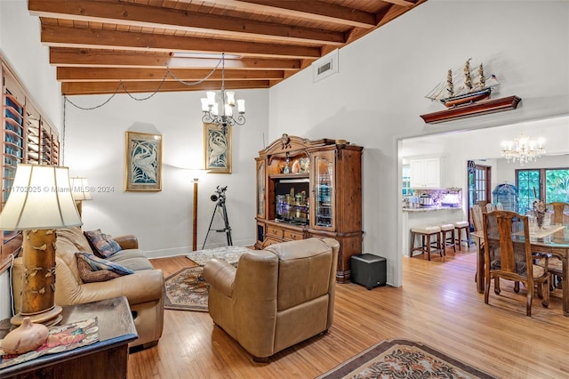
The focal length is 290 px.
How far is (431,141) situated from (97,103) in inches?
289

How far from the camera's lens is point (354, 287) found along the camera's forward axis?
13.3 ft

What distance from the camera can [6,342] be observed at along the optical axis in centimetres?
124

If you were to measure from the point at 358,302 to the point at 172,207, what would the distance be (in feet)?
13.4

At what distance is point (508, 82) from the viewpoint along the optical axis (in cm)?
299

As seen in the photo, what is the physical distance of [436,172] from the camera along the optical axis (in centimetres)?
718

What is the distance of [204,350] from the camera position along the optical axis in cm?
250

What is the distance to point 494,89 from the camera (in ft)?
10.1

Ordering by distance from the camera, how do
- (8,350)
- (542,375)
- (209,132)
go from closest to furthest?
(8,350)
(542,375)
(209,132)

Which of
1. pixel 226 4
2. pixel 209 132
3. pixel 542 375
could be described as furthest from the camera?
pixel 209 132

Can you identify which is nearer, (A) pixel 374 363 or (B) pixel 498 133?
(A) pixel 374 363

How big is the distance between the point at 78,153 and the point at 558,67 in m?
6.56

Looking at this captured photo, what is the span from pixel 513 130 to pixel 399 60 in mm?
4283

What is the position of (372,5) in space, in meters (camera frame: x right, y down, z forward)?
(1.23, -2.59, 4.09)

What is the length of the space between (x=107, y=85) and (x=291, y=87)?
3492mm

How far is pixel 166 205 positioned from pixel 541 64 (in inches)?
233

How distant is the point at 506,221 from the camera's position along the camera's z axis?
329 cm

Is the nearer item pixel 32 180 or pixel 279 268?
pixel 32 180

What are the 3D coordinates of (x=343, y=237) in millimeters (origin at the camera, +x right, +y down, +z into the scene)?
(864, 708, 4242)

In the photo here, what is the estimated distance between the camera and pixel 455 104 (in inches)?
130

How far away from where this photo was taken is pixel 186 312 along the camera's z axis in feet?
10.7

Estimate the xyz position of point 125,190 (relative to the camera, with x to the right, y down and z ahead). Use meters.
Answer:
(-2.96, 0.02, 5.41)

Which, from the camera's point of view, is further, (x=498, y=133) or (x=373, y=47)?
(x=498, y=133)
